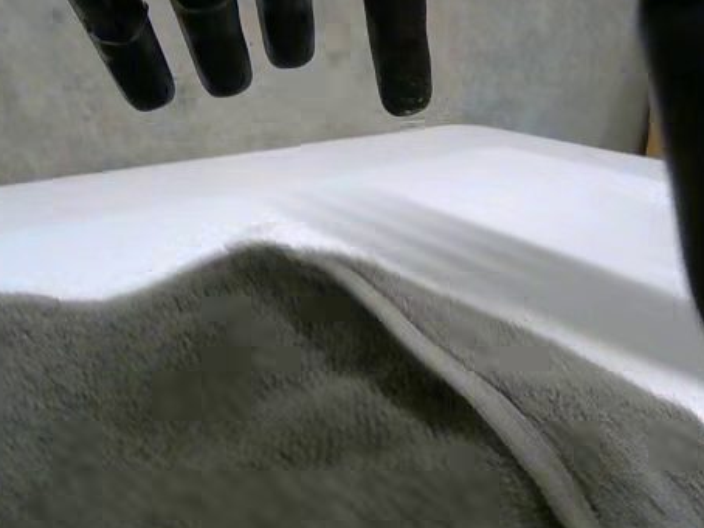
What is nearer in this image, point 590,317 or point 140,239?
point 590,317

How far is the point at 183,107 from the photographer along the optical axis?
2.232ft

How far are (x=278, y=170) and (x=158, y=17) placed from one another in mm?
196

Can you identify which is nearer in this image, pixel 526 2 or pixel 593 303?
pixel 593 303

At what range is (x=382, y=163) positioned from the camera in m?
0.67

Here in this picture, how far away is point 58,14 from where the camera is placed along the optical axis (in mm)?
584

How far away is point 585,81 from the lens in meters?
1.09

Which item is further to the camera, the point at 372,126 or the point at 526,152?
the point at 372,126

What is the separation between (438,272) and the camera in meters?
0.38

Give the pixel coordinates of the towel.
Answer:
(292, 463)

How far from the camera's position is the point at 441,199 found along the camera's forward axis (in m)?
0.53

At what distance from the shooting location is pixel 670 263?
0.38 metres

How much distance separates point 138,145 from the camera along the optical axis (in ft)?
2.18

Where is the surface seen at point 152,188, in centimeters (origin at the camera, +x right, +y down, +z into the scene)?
(-18.7, -7.1, 58.9)

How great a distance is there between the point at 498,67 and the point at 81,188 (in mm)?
651

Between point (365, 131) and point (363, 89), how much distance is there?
5.6 centimetres

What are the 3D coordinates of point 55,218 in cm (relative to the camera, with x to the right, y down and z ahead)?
(-24.0, -3.7, 51.1)

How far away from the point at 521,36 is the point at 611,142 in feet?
1.23
